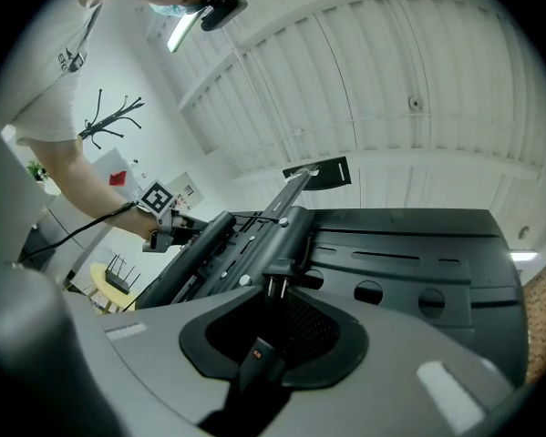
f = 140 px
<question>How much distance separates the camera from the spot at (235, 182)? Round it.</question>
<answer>Maybe 2.3 m.</answer>
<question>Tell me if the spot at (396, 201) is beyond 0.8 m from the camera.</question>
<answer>yes</answer>
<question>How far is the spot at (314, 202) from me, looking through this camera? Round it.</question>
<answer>Maybe 2.0 m.</answer>
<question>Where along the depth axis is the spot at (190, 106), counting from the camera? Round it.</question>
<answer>Depth: 1.7 m.</answer>
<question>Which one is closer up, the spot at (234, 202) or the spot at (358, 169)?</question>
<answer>It's the spot at (358, 169).</answer>
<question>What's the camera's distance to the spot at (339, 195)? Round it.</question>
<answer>I'd say 1.7 m.</answer>
